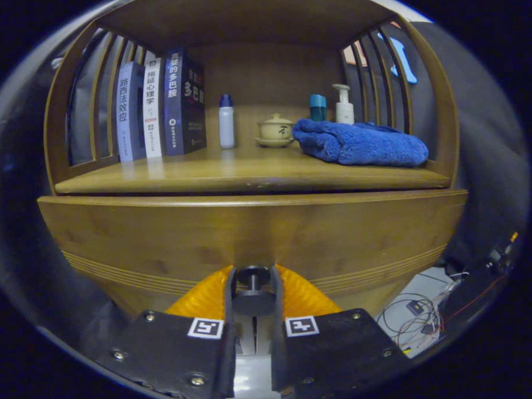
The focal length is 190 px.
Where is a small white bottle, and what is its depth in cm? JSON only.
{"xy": [225, 102], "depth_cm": 37.0}
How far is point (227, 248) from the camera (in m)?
0.147
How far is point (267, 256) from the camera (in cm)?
15.0
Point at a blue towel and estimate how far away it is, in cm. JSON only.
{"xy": [361, 143], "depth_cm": 18.8}
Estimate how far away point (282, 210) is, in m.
0.137
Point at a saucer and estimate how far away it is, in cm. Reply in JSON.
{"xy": [270, 143], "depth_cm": 39.0}
